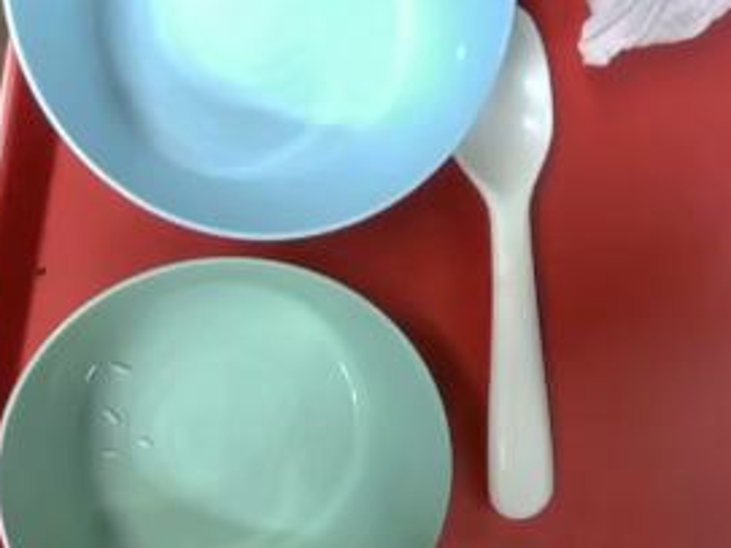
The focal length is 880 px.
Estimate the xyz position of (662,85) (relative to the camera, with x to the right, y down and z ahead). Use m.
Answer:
(0.091, -0.058, 0.282)

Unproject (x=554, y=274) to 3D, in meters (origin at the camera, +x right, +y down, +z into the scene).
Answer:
(0.059, 0.001, 0.284)

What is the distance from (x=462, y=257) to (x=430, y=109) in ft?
0.17

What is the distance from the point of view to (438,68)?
0.810ft

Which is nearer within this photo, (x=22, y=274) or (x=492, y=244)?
(x=22, y=274)

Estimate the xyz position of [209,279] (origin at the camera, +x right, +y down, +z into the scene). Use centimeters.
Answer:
(-4.3, 0.2, 23.6)

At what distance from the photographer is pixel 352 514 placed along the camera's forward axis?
267 mm

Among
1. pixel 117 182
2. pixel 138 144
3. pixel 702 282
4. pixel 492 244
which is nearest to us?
pixel 117 182

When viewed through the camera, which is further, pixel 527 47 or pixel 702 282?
pixel 702 282

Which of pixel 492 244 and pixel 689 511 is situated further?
pixel 689 511

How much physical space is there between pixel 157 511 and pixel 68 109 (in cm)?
12.5

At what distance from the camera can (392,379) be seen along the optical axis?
255 millimetres

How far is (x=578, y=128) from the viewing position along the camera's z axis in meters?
0.28

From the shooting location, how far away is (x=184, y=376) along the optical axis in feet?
0.85

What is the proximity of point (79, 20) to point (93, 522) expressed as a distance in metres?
0.14

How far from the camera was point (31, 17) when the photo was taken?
0.677 feet

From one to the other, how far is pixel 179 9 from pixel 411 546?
16.2 centimetres

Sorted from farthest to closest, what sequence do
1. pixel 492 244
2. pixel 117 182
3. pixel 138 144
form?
1. pixel 492 244
2. pixel 138 144
3. pixel 117 182

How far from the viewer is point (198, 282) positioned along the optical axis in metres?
0.23

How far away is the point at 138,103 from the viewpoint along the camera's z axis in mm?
244

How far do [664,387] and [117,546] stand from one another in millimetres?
187

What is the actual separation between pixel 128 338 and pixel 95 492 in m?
0.05

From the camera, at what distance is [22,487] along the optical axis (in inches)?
8.71
